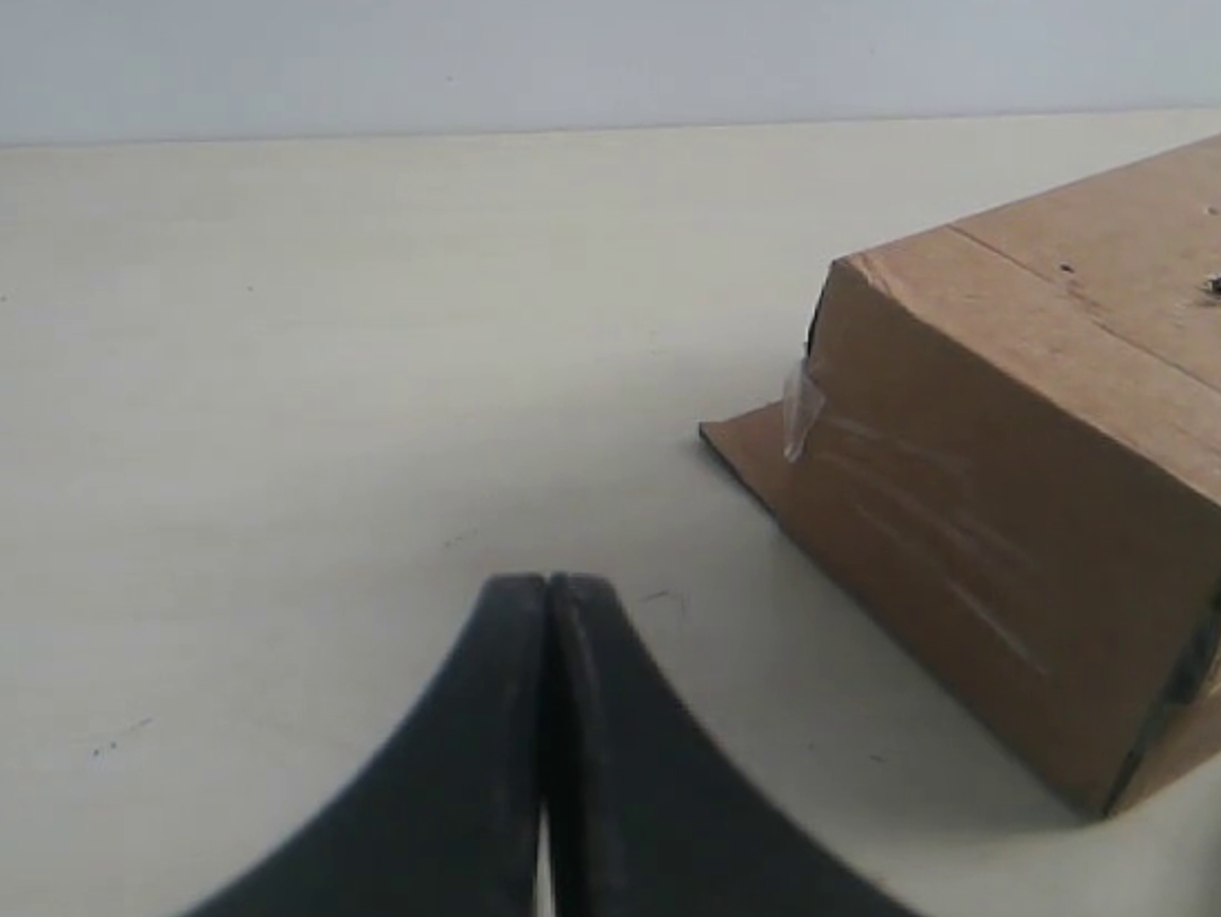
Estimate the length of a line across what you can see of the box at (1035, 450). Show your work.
Actual size ≈ 16.1 cm
Edge pixels: (960, 221), (1147, 793)
Size in the image = √((1147 − 960)² + (793 − 221)²) = 602 px
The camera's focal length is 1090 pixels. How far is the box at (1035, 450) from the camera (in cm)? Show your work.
Distance = focal length × actual size ÷ size in the image = 1090 × 16.1 ÷ 602 = 29.2 cm
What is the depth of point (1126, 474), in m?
0.247
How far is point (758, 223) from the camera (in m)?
0.549
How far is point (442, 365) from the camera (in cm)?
44.7
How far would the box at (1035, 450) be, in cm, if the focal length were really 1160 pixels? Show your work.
Distance = focal length × actual size ÷ size in the image = 1160 × 16.1 ÷ 602 = 31.0 cm
